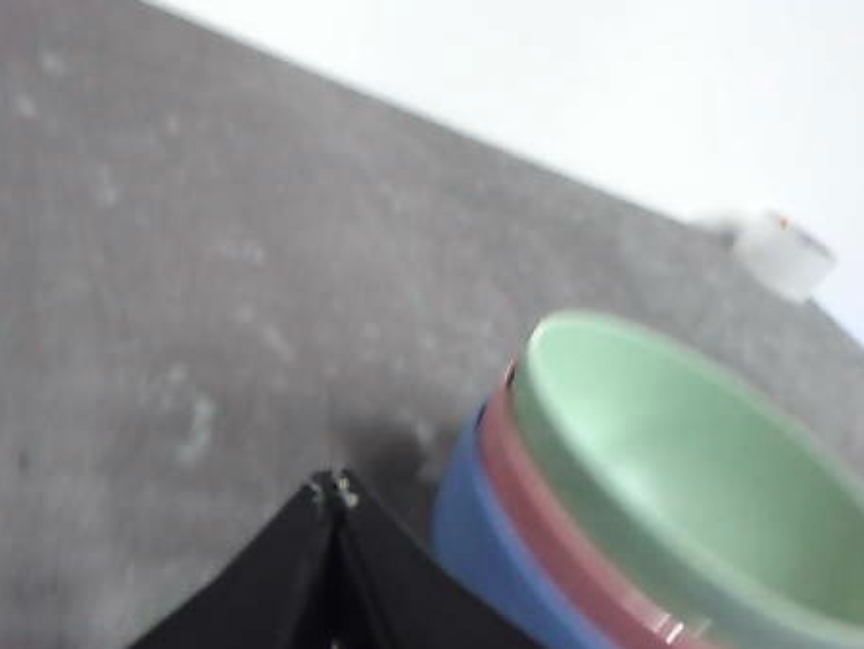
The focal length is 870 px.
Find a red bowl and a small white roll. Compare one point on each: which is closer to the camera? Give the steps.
Red bowl: pixel (557, 536), depth ≈ 25.1 cm
Small white roll: pixel (780, 252), depth ≈ 105.2 cm
Depths: 25.1 < 105.2
Closer: red bowl
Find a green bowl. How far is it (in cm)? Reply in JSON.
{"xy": [701, 486], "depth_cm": 36.6}
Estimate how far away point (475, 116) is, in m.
0.923
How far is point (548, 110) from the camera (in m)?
0.942
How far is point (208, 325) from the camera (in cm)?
42.5
